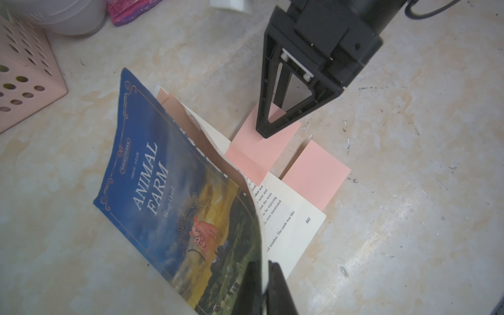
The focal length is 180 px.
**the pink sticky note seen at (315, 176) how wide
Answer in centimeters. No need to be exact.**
5 cm, roughly.

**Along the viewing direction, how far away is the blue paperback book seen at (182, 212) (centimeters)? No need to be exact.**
Around 18 cm.

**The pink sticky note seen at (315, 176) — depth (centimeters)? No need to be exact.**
18 cm from the camera.

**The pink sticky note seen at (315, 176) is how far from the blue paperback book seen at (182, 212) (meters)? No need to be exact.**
0.14 m

